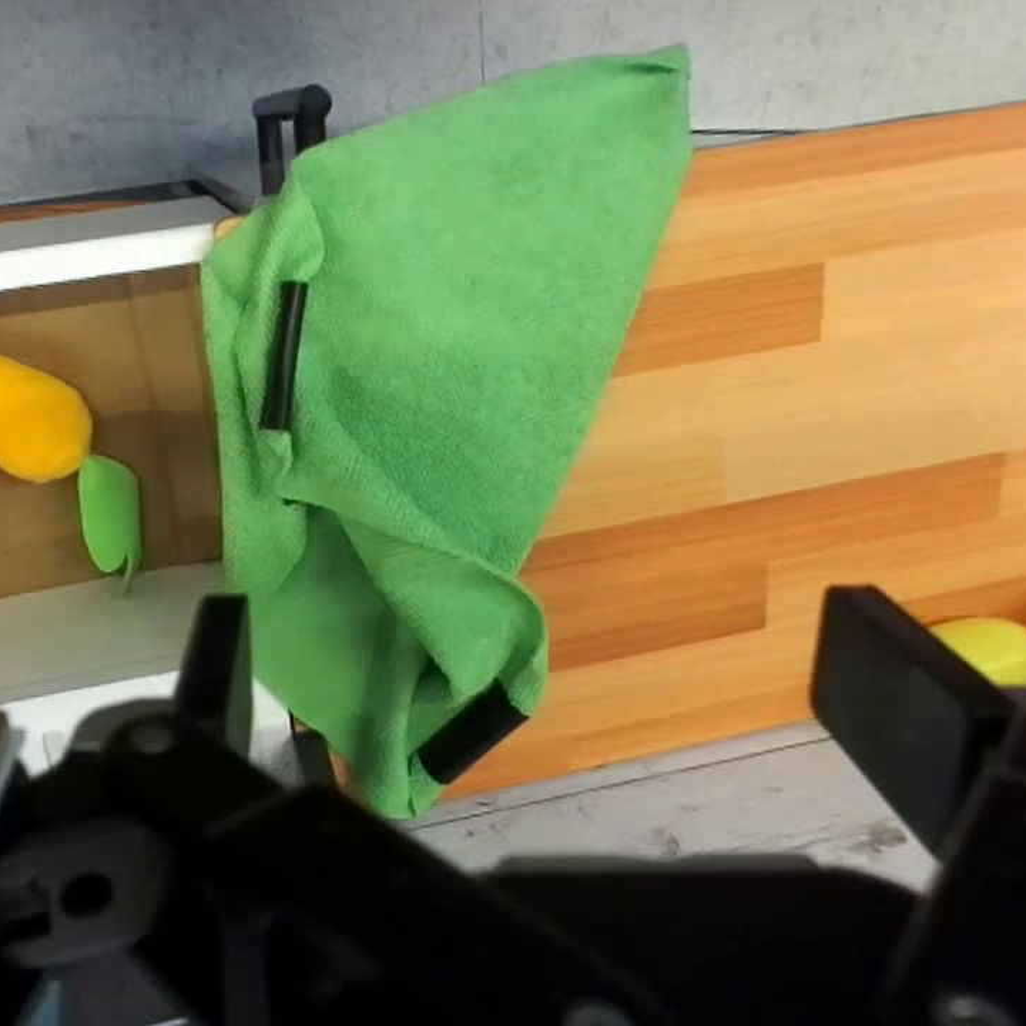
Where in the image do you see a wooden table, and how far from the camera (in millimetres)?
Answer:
(875, 470), 423 mm
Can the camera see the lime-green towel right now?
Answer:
Yes
